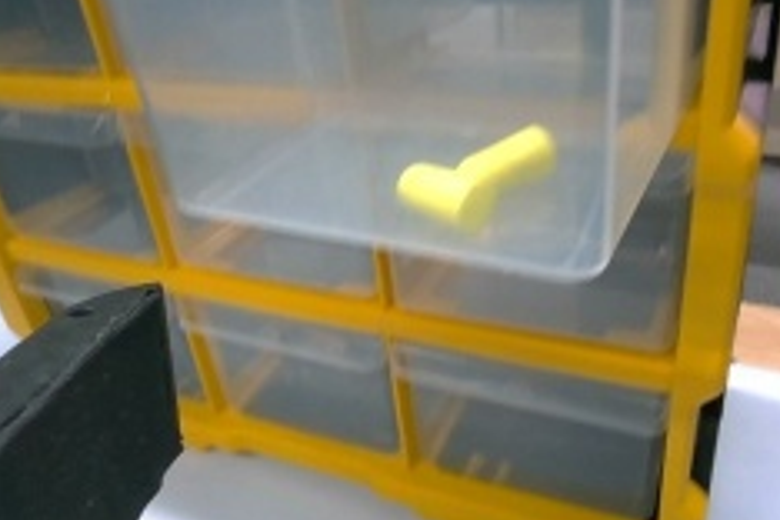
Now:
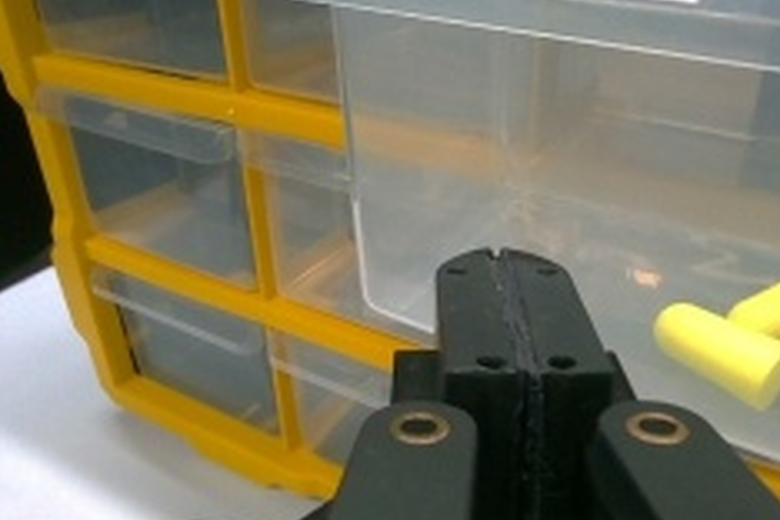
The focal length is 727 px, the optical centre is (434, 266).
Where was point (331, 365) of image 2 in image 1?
[234, 318]
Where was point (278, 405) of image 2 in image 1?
[198, 368]
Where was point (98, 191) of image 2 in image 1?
[12, 195]
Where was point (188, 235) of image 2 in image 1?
[95, 220]
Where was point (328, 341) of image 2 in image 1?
[227, 297]
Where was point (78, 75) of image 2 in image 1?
out of view
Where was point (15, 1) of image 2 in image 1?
out of view
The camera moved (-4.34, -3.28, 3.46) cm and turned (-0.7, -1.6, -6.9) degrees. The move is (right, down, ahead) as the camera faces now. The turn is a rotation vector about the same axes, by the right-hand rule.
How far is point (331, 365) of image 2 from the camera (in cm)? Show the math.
Same point in image 1: (234, 318)
Lens distortion: small
Without the rotation = (234, 318) rotated by (0.7, 1.6, 6.9) degrees = (252, 286)
Shift in x = 252 - 331 = -79 px
Pixels from centre = 252 - 434 = -182 px
Depth = (focal length * move right - pixels from centre * move ahead) / shift = (727 * (-4.34) - (-182) * 3.46) / (-79) = (-3155.18 - (-629.72)) / (-79) = -2525.46 / (-79) = 32.0 cm
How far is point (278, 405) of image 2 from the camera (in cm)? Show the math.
Same point in image 1: (198, 368)
Lens distortion: small
Without the rotation = (198, 368) rotated by (0.7, 1.6, 6.9) degrees = (211, 331)
Shift in y = 331 - 405 = -74 px
Pixels from centre = 331 - 266 = 65 px
Depth = (focal length * move down - pixels from centre * move ahead) / shift = (727 * (-3.28) - 65 * 3.46) / (-74) = (-2384.56 - 224.9) / (-74) = -2609.46 / (-74) = 35.3 cm
